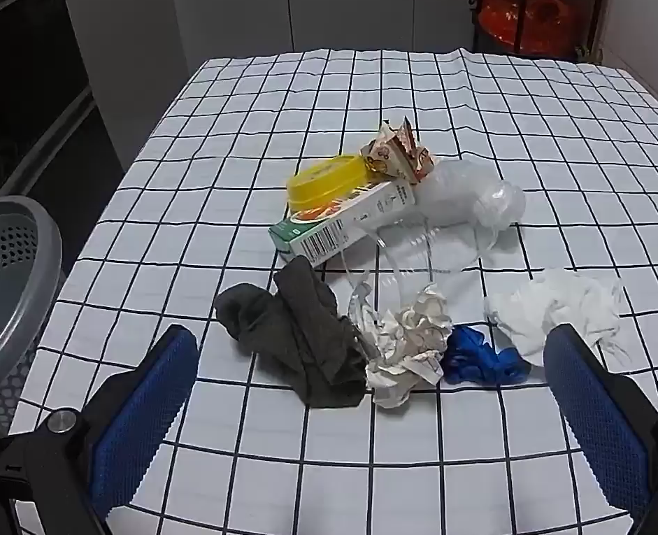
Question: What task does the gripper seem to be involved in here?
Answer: It seems to be picking up or sorting assorted rubbish from a table.

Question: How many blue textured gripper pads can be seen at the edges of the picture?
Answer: There are two blue textured gripper pads.

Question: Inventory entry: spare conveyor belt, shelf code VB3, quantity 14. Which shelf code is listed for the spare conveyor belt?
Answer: The shelf code listed is VB3.

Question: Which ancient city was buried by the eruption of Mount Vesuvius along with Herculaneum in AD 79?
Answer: Pompeii was buried along with Herculaneum.

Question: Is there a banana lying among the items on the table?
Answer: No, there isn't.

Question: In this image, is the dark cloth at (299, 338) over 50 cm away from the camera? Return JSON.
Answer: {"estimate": false}

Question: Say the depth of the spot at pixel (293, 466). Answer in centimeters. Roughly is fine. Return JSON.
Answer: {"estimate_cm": 23}

